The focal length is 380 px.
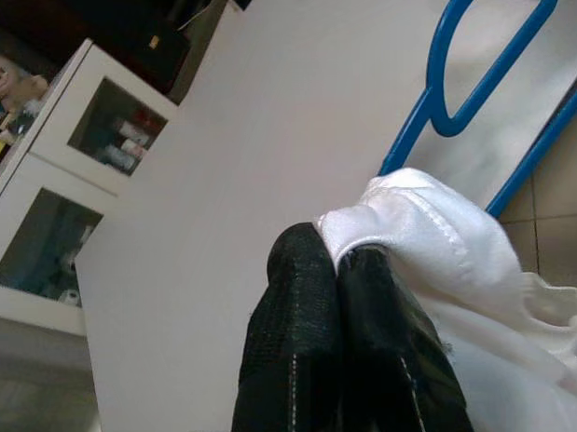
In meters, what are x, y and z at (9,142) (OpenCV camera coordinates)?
(-0.781, -0.205, 1.061)

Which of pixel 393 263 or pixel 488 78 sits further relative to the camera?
pixel 488 78

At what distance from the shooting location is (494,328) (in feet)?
0.347

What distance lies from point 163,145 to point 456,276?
819 mm

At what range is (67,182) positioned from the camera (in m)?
0.965

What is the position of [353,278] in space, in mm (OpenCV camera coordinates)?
(12, 11, 69)

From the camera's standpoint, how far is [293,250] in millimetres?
76

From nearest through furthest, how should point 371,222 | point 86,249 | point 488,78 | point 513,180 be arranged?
point 371,222, point 488,78, point 513,180, point 86,249

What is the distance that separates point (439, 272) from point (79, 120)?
3.676ft

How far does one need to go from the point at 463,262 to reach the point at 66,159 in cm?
108.0

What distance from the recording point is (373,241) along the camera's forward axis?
8.2 cm

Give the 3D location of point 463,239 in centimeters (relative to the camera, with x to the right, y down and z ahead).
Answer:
(4.4, 0.6, 9.4)

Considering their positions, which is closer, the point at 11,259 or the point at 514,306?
the point at 514,306

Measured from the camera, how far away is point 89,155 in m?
1.051

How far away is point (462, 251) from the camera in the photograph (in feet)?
0.304

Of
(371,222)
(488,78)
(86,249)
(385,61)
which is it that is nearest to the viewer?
(371,222)

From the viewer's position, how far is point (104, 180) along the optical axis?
103.1 centimetres

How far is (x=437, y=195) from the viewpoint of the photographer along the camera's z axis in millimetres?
101

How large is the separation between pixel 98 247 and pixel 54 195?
0.269m

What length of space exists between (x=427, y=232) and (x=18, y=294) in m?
1.024

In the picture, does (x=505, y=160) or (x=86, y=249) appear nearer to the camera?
(x=505, y=160)

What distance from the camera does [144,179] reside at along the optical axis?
81.5 centimetres
